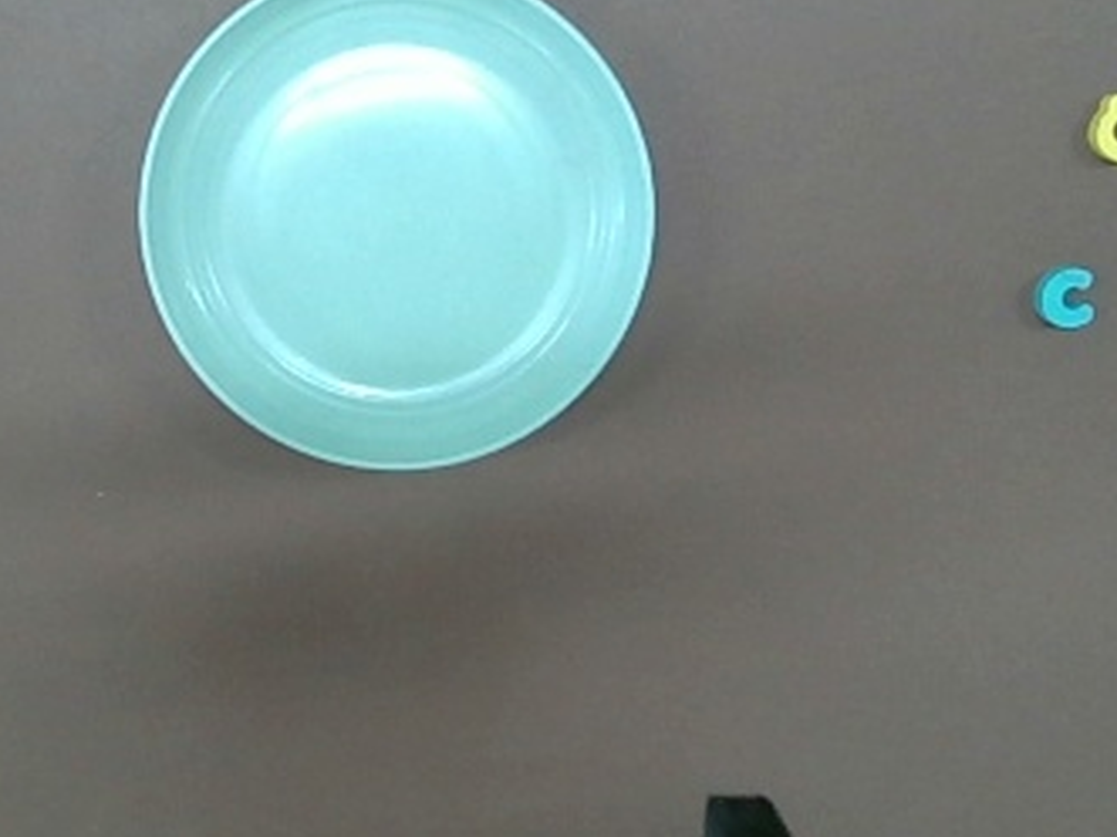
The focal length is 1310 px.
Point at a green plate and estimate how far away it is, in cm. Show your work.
Location: (399, 207)
Endpoints: (143, 212), (652, 212)
Apparent span = 652 - 143 = 509 px
Real span ≈ 19.5 cm
Distance from the camera = focal length · real span / apparent span = 1310 · 19.5 / 509 = 50.2 cm
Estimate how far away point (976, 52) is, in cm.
52.5
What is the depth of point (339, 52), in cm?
50.8
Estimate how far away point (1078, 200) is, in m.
0.535
